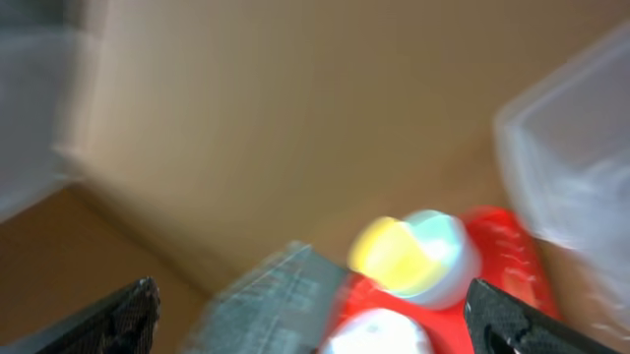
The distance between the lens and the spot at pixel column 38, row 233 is 34.8 inches.
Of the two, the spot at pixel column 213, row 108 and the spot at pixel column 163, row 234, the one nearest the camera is the spot at pixel column 213, row 108.
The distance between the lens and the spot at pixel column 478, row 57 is 19.8 inches.
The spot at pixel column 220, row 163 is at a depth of 31.7 inches.
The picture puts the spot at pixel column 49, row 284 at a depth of 33.0 inches.
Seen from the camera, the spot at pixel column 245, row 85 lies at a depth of 26.1 inches.
